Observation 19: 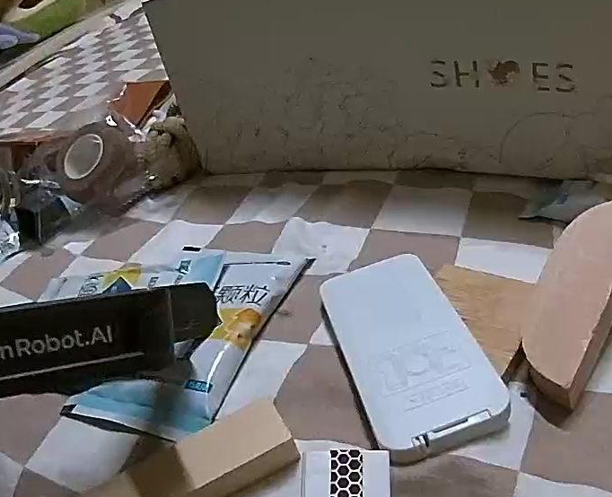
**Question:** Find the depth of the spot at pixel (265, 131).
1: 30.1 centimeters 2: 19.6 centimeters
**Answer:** 1

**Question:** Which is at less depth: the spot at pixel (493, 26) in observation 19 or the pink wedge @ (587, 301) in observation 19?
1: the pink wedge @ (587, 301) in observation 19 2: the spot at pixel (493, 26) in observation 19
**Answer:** 1

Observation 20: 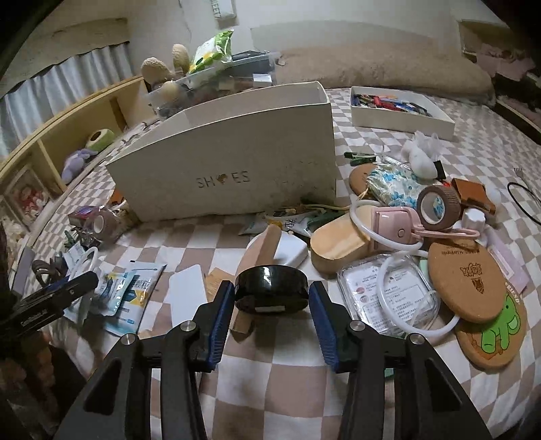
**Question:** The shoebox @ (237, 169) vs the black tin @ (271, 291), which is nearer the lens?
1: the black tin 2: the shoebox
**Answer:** 1

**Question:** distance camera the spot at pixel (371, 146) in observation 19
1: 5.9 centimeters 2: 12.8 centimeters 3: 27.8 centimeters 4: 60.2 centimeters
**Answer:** 3

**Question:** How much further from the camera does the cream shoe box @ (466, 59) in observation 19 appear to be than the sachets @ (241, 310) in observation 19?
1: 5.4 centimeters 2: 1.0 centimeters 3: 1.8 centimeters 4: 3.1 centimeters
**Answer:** 4

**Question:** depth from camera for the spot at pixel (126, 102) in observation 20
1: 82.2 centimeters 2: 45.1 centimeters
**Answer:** 1

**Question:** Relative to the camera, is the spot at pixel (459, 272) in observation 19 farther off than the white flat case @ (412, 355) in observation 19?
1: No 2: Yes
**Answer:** 2

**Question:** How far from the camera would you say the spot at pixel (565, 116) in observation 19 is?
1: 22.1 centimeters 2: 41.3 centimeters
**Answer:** 1

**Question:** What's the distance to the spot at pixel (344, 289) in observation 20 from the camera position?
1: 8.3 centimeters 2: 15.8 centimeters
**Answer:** 2

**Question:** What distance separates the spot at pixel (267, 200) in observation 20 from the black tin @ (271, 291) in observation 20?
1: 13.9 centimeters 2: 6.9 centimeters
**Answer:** 1

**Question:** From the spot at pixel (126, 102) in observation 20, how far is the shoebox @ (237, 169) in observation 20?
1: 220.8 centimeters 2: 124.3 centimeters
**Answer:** 2

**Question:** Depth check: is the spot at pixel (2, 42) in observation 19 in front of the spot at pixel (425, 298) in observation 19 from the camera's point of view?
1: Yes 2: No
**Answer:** 2

